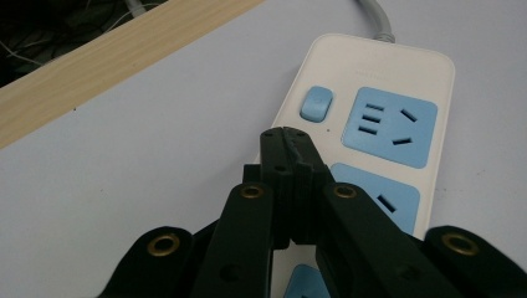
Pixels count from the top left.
If you measured from the camera, would the wooden strip at (117, 56) or the white power strip at (378, 124) be closer?
The white power strip
Exceeds 2.8 centimetres in width: the blue switch at (317, 102)?
No
